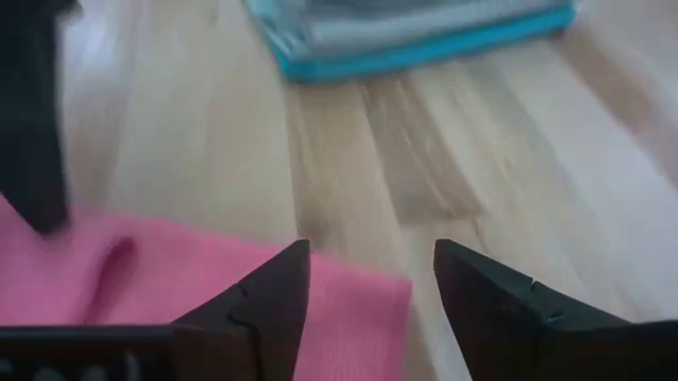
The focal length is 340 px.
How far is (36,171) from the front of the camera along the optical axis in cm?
10.3

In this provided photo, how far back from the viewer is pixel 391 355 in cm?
11.9

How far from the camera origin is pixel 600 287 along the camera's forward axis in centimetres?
13.2

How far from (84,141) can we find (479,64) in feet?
0.744

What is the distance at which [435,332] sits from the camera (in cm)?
12.3

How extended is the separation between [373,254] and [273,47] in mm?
143

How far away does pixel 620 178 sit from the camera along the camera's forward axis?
0.161 meters

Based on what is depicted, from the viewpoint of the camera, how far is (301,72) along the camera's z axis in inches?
7.71

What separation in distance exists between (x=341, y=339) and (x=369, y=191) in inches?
2.56

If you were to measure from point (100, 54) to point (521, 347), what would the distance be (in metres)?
0.271

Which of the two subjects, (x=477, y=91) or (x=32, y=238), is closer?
(x=32, y=238)

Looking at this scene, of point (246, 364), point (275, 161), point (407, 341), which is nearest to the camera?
point (246, 364)

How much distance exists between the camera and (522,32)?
0.715 ft

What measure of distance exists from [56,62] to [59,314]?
90 millimetres

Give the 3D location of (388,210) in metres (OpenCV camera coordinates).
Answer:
(0.021, 0.008, 0.152)

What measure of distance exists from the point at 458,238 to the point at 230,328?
11.0 cm

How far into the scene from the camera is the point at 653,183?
159 mm

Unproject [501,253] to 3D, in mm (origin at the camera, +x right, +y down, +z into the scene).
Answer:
(66, 25, 140)

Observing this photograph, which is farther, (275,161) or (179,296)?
(275,161)

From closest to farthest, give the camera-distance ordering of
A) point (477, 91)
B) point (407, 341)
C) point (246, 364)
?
point (246, 364), point (407, 341), point (477, 91)

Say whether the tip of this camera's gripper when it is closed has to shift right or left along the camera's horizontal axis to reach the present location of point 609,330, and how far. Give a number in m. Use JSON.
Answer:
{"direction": "right", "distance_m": 0.029}

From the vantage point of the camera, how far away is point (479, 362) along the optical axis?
3.41 inches

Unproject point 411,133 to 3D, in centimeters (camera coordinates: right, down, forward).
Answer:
(3.6, -3.0, 17.8)

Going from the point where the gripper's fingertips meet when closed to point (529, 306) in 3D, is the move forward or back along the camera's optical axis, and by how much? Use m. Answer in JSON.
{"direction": "back", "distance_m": 0.043}

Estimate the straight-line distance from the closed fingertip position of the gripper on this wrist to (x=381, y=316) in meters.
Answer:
0.032

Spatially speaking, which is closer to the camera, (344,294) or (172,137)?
(344,294)

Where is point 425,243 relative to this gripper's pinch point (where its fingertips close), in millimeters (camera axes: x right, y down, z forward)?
(24, 3, 33)
